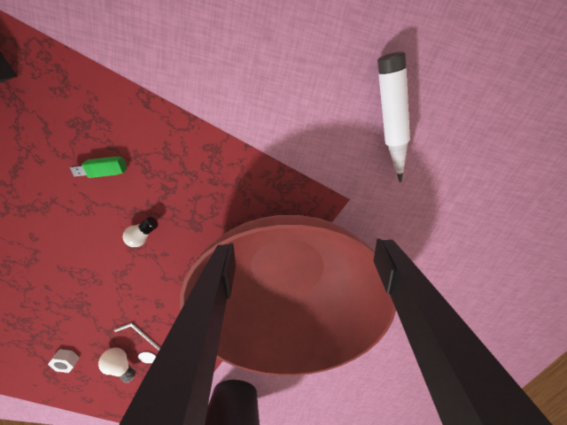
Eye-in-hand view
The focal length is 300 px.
<question>Which direction and how far sideways to align the fingertips with the bulb at pixel column 139, row 232 (mm)?</question>
<answer>left: 136</answer>
<question>Which direction and how far sideways to align the fingertips with the cup (mm)?</question>
<answer>left: 72</answer>
<question>Which direction and how far sideways to align the fingertips with the plug (mm)?</question>
<answer>left: 155</answer>
<question>Which direction and how far sideways to align the fingertips with the hex key (mm)?</question>
<answer>left: 178</answer>
<question>Which direction and how far sideways to align the fingertips with the bulb at pixel column 116, row 365 (mm)?</question>
<answer>left: 206</answer>
<question>Which direction and how far sideways to align the fingertips with the marker (mm)?</question>
<answer>right: 70</answer>
<question>How far in front of the end effector tip, along its axis, is the hex key (mm)?</question>
<answer>125</answer>
<question>How far laterally do the gripper fingers have to travel to be aligned with the point at column 283, row 267 (mm)?</question>
<answer>left: 9</answer>
